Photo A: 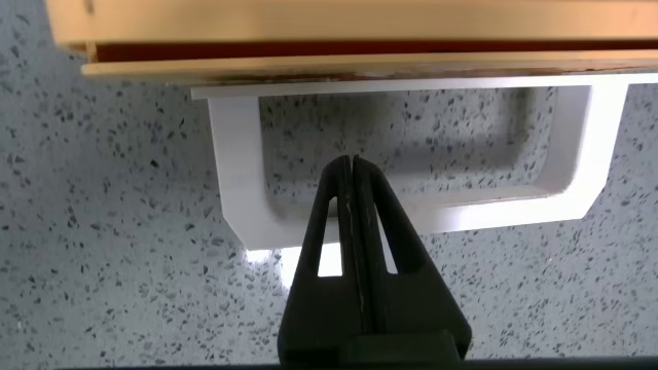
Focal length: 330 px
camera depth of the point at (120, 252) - 0.147 meters.
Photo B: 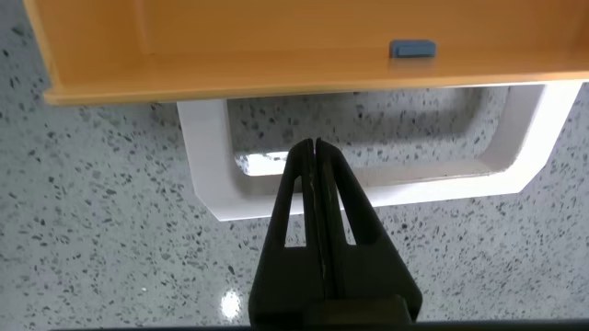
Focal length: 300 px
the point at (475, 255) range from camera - 0.205 meters.
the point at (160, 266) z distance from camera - 0.170 meters.
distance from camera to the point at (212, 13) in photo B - 0.108 meters.
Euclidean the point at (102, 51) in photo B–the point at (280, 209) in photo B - 0.070 meters.
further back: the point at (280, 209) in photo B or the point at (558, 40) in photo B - The point at (558, 40) in photo B.
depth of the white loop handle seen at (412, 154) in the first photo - 0.157 meters.
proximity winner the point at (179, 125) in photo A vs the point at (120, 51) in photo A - The point at (120, 51) in photo A.
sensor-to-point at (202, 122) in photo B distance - 0.116 meters.
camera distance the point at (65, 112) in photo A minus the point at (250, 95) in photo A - 0.034 meters.
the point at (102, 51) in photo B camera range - 0.087 meters.
